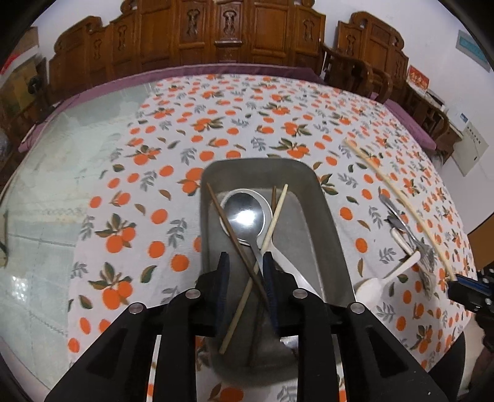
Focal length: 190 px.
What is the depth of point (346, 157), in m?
0.30
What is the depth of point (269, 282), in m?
0.09
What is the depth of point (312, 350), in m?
0.05
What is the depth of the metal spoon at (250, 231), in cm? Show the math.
Real size: about 3.1 cm
Edge pixels: (237, 238), (264, 224)
Apparent size = sqrt((264 - 237)^2 + (238 - 224)^2) = 30 px
Distance from the camera = focal length * real size / apparent size = 190 * 3.1 / 30 = 19.6 cm
